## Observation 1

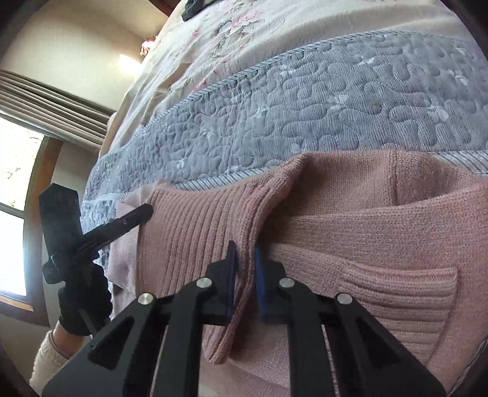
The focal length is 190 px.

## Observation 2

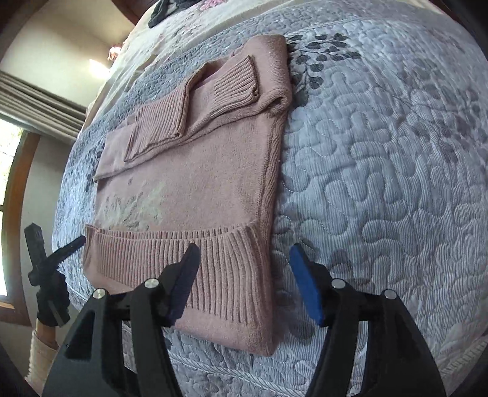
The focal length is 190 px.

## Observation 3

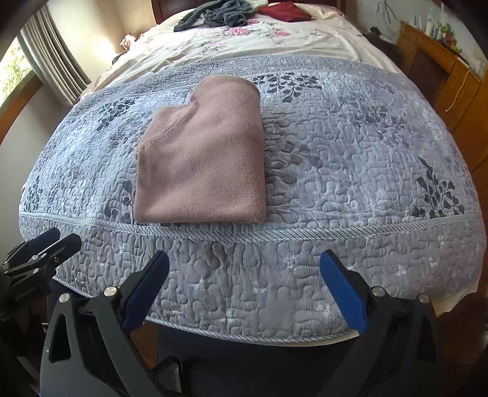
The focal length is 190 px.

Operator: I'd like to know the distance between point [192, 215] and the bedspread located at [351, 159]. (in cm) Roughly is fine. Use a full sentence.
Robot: The Euclidean distance from point [192, 215] to the bedspread located at [351, 159] measures 29cm.
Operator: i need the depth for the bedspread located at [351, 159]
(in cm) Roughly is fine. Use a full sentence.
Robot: Judging by eye, the bedspread located at [351, 159] is 30cm from the camera.
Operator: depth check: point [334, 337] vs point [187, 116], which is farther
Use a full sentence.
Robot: Between point [334, 337] and point [187, 116], the greater distance from the camera belongs to point [187, 116].
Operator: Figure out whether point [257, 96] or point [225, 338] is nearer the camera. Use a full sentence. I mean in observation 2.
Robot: Checking point [225, 338] against point [257, 96], the one with less depth is point [225, 338].
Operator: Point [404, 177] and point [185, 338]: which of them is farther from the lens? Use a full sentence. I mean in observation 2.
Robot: Between point [404, 177] and point [185, 338], the one lying at greater depth is point [185, 338].
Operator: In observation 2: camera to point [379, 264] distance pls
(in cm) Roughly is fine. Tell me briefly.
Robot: Point [379, 264] lies at roughly 11cm from the camera.
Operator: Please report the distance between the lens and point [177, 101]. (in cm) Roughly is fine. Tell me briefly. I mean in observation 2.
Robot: Point [177, 101] lies at roughly 29cm from the camera.
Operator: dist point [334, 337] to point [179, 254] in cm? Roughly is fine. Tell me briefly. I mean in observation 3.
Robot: Taking depth into account, point [334, 337] and point [179, 254] are 26cm apart.
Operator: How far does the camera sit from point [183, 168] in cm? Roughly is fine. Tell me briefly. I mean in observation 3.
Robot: The estimated depth of point [183, 168] from the camera is 29cm.
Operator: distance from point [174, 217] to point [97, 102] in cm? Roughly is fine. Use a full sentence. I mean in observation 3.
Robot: The direct distance between point [174, 217] and point [97, 102] works out to 82cm.
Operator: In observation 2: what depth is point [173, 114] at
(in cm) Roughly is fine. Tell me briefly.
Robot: The depth of point [173, 114] is 29cm.
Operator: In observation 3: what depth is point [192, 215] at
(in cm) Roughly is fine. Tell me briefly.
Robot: Point [192, 215] has a depth from the camera of 26cm.
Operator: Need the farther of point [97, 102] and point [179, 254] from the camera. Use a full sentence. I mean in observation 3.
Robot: Of the two, point [97, 102] and point [179, 254], the farther is point [97, 102].
